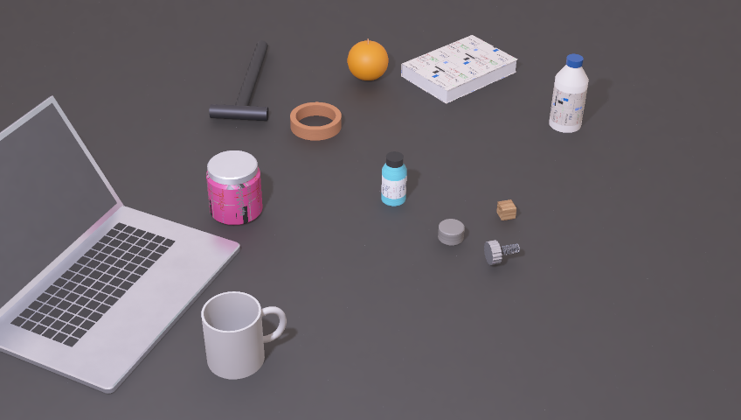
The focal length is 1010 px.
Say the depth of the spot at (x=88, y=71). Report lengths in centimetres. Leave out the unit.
208
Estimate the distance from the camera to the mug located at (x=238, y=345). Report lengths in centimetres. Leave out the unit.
138
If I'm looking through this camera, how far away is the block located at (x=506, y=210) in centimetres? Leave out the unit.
169
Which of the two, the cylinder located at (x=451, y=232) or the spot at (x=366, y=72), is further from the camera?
spot at (x=366, y=72)
